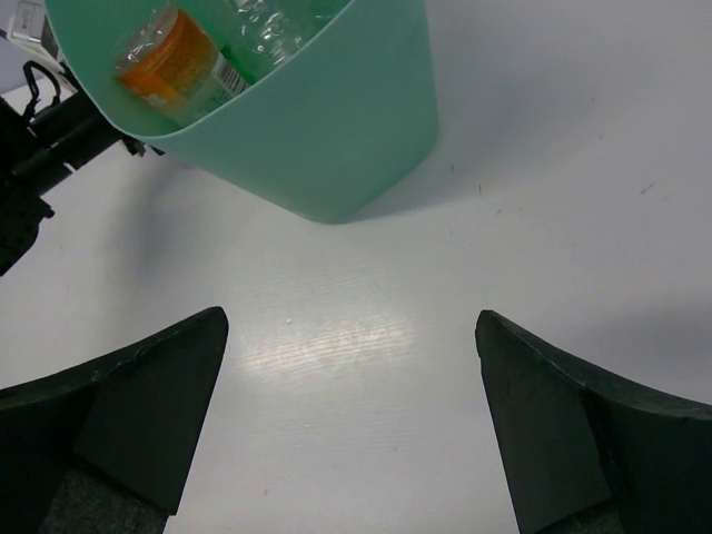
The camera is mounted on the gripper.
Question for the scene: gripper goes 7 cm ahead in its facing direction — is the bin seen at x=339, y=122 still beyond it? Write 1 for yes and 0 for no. 1
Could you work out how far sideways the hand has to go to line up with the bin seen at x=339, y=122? Estimate: 1.2 cm to the left.
